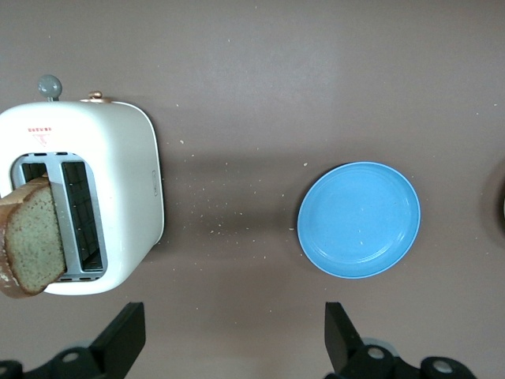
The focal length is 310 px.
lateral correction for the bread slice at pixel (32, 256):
left
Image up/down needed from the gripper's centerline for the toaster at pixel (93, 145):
up
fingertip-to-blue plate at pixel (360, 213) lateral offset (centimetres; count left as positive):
-18
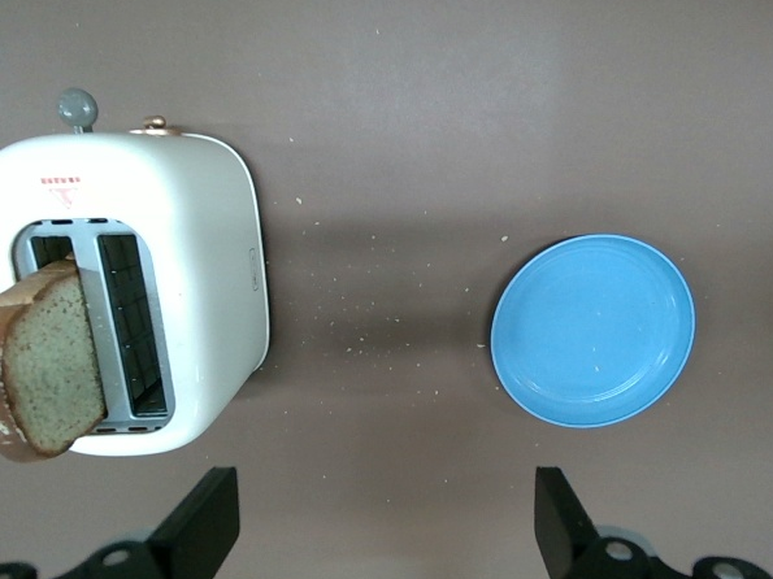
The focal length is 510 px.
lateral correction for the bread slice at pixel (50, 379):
left
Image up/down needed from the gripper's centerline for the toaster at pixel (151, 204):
up
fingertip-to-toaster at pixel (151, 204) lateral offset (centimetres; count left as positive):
16
